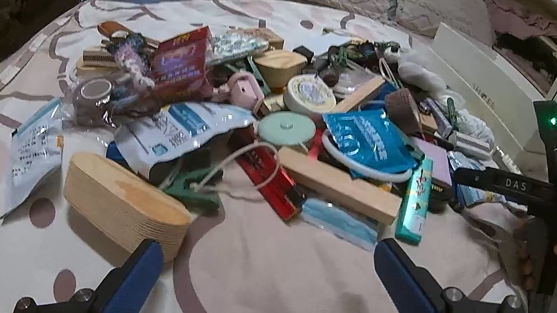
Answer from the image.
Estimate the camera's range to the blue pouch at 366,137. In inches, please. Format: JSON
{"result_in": 7.1}
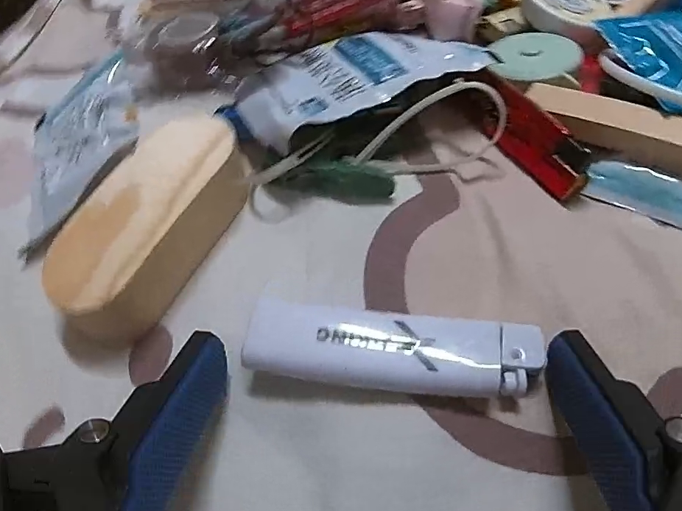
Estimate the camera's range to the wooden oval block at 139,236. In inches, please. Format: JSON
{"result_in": 4.6}
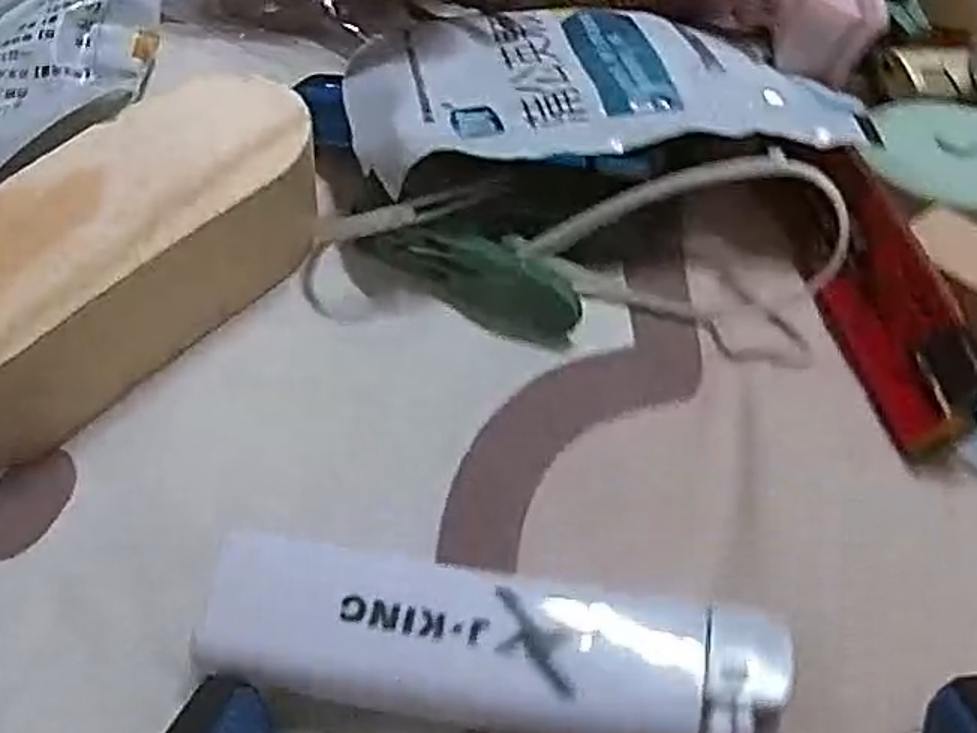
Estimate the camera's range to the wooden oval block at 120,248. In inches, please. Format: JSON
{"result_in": 4.9}
